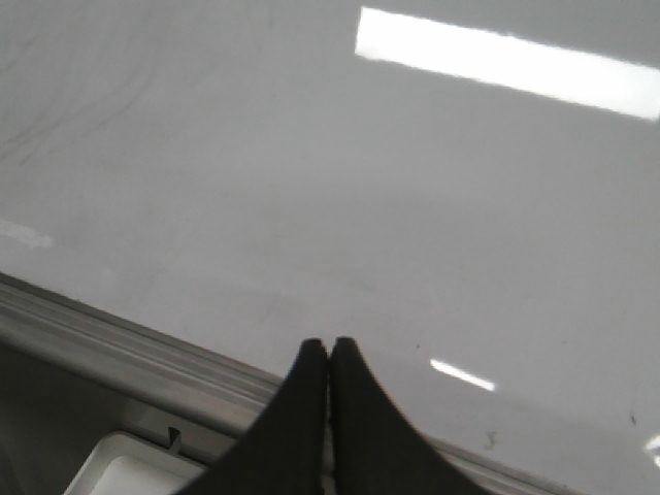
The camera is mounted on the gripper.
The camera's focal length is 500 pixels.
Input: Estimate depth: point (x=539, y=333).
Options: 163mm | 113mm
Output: 163mm
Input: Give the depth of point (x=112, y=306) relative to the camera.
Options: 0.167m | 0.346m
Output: 0.167m
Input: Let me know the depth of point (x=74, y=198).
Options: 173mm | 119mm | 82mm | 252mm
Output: 173mm
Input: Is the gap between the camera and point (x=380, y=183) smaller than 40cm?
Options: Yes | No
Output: Yes
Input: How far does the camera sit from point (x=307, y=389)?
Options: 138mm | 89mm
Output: 89mm
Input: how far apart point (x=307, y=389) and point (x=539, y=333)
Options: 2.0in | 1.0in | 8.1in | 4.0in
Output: 4.0in
